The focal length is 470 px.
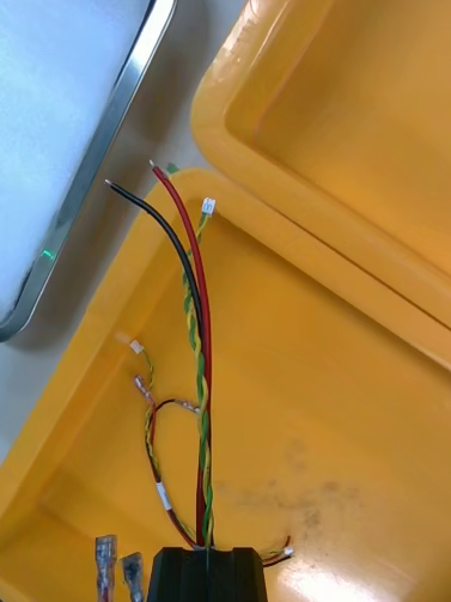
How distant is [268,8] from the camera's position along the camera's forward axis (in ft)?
0.648

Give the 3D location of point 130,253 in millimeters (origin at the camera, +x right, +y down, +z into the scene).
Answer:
(-46, -23, 229)

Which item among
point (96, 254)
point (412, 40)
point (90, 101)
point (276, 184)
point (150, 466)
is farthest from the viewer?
point (150, 466)

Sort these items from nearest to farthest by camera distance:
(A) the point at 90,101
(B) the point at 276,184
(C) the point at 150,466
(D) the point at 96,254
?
(B) the point at 276,184, (A) the point at 90,101, (D) the point at 96,254, (C) the point at 150,466

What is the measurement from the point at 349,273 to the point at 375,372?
3.84 inches

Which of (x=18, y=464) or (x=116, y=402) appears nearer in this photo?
(x=18, y=464)

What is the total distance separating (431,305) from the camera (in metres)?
0.212

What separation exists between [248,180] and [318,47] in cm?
9.9

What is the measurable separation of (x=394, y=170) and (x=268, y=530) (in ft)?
0.805

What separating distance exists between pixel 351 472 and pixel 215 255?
164 mm

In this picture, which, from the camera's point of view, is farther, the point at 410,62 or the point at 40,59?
the point at 40,59

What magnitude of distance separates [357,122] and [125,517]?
0.305 metres

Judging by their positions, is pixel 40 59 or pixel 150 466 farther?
pixel 150 466

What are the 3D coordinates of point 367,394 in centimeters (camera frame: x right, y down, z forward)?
(8.7, 5.8, 29.0)

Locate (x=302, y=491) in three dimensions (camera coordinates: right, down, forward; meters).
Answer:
(0.051, 0.128, 0.310)

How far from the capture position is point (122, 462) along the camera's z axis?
32.9 cm

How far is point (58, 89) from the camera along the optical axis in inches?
10.95

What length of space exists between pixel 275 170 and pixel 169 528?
0.862 ft

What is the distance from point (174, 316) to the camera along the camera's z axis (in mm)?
301

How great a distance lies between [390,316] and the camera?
21.6cm

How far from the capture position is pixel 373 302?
8.50 inches

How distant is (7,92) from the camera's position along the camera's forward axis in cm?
28.4

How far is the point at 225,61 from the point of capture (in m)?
0.204
